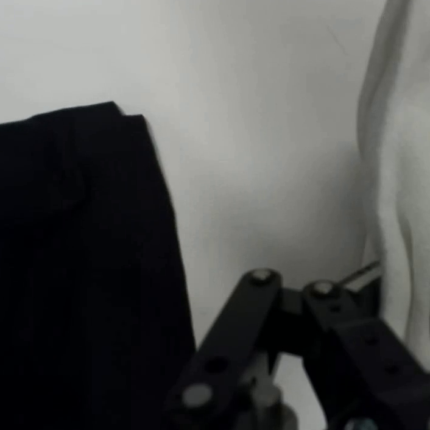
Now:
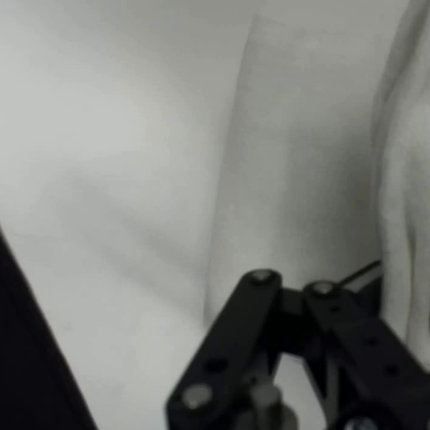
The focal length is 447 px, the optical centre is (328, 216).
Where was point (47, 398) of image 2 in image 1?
[179, 367]
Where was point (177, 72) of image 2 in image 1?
[347, 138]
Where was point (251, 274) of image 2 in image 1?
on the gripper
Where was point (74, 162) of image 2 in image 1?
[252, 187]
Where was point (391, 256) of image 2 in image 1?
moved
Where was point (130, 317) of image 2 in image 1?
hidden
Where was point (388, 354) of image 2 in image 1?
on the gripper
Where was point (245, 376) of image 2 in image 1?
on the gripper
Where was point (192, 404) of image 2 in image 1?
on the gripper
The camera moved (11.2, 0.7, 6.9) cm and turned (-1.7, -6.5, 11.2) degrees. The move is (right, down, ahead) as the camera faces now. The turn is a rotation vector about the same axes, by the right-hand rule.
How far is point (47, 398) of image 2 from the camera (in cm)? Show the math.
Same point in image 1: (179, 367)
Lens distortion: small
Without the rotation = (179, 367) rotated by (1.7, 6.5, -11.2) degrees = (264, 369)
Parallax in x = 264 - 47 = 217 px
Pixels from centre = 264 - 328 = -64 px
Depth = (focal length * move right - pixels from centre * move ahead) / parallax = (447 * 11.2 - (-64) * 6.9) / 217 = (5006.4 - (-441.6)) / 217 = 5448 / 217 = 25.1 cm
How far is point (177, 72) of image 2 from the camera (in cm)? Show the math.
Same point in image 1: (347, 138)
Lens distortion: small
Without the rotation = (347, 138) rotated by (1.7, 6.5, -11.2) degrees = (381, 116)
Parallax in x = 381 - 177 = 204 px
Pixels from centre = 381 - 328 = 53 px
Depth = (focal length * move right - pixels from centre * move ahead) / parallax = (447 * 11.2 - 53 * 6.9) / 204 = (5006.4 - 365.7) / 204 = 4640.7 / 204 = 22.7 cm
